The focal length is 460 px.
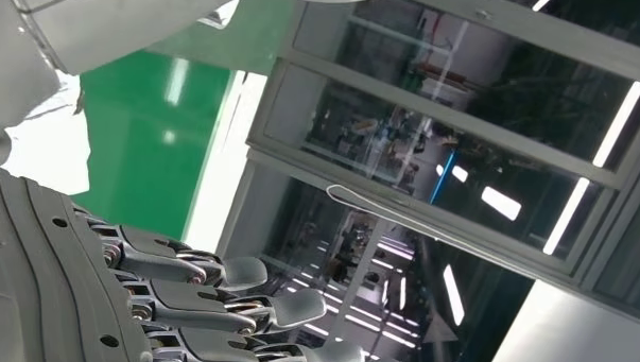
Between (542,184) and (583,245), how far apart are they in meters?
0.413

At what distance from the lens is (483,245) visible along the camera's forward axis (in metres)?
2.691

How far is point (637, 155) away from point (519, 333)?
1.181 meters

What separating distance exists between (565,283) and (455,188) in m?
0.820

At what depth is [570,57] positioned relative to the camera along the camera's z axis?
2.682m

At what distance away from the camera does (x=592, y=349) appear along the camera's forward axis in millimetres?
2570

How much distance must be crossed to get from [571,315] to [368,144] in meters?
1.553

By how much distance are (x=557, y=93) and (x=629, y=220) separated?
0.810 m

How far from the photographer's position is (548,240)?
8.983 ft

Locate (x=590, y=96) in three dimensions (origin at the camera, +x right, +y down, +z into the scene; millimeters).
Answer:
(1534, -479, 2668)

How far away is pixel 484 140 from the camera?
110.73 inches

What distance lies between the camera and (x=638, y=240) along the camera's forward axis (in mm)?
2539

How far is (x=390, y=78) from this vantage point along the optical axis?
296.4cm

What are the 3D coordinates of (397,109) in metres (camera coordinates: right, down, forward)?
(0.483, -0.442, 2.930)

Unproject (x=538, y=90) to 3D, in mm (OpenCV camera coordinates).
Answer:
(1279, -525, 2754)

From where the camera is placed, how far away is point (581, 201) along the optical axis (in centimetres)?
266.8

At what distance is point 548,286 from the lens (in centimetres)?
263.8

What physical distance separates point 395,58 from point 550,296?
1700 mm
